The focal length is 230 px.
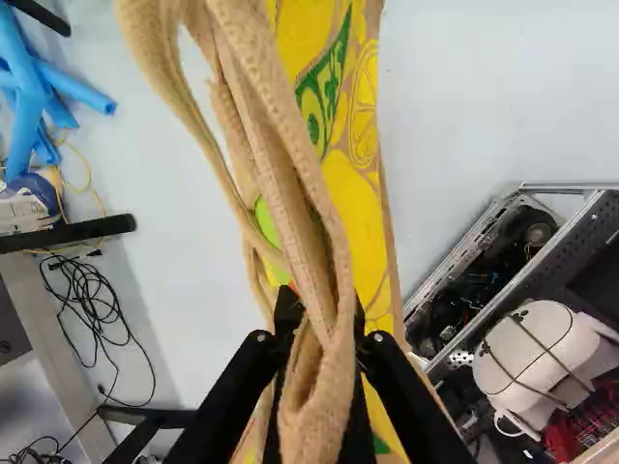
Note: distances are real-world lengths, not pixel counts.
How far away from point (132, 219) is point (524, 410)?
45.35 inches

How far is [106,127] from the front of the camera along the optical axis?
79.8 centimetres

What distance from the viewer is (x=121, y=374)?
1.06 m

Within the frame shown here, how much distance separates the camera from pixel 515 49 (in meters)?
0.56

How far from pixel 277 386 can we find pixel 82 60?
124.8cm

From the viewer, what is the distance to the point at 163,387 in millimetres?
1024

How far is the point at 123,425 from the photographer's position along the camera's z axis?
45.13 inches

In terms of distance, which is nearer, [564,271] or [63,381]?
[564,271]

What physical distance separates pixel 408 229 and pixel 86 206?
1198 mm

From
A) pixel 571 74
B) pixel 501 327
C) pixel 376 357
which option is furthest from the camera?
pixel 571 74

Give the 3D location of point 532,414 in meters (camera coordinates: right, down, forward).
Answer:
(0.286, 0.232, 0.296)

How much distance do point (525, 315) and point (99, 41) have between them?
1363 millimetres

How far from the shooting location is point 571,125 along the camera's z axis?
574 millimetres

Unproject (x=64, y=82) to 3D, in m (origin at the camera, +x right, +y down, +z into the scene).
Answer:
(-0.820, -0.512, 0.705)

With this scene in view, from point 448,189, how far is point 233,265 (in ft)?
2.42

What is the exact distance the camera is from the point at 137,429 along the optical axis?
3.112ft

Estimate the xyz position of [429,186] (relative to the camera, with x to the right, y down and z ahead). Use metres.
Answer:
(0.324, -0.160, 0.670)

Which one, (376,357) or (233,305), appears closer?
(376,357)

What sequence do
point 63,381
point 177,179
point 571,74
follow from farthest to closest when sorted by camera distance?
point 63,381 > point 177,179 > point 571,74

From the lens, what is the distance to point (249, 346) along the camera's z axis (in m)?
0.12

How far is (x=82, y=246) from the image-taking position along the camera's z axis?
36.49 inches

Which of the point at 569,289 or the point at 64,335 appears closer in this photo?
the point at 569,289

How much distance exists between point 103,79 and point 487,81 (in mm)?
1195
